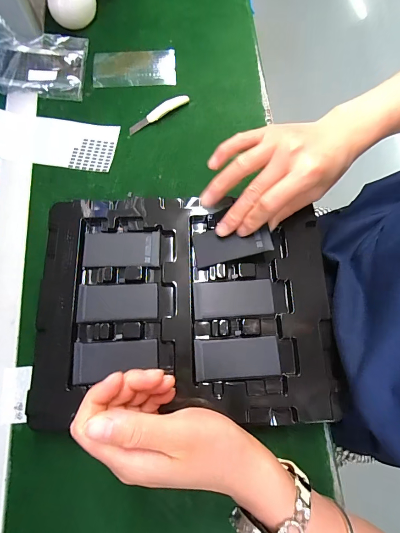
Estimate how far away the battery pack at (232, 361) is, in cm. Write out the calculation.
Edges: (195, 360), (279, 356)
Physical span parallel to the image plane ≈ 7.8 cm
Span in pixels = sqrt((279 - 195)^2 + (360 - 356)^2) = 84 px
Focal length ≈ 320 px
Distance from the camera = focal length * physical span / span in pixels = 320 * 7.8 / 84 = 29.7 cm
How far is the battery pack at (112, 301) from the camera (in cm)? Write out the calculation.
Edges: (77, 304), (157, 302)
Physical span parallel to the image plane ≈ 7.7 cm
Span in pixels = sqrt((157 - 77)^2 + (304 - 302)^2) = 80 px
Distance from the camera = focal length * physical span / span in pixels = 320 * 7.7 / 80 = 30.8 cm
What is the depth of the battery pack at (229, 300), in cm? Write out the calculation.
Edges: (193, 302), (273, 297)
Physical span parallel to the image plane ≈ 7.7 cm
Span in pixels = sqrt((273 - 193)^2 + (302 - 297)^2) = 80 px
Distance from the camera = focal length * physical span / span in pixels = 320 * 7.7 / 80 = 30.8 cm
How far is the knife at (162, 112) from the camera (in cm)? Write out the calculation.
Edges: (129, 130), (187, 95)
Physical span parallel to the image plane ≈ 8.6 cm
Span in pixels = sqrt((187 - 129)^2 + (130 - 95)^2) = 68 px
Distance from the camera = focal length * physical span / span in pixels = 320 * 8.6 / 68 = 40.5 cm
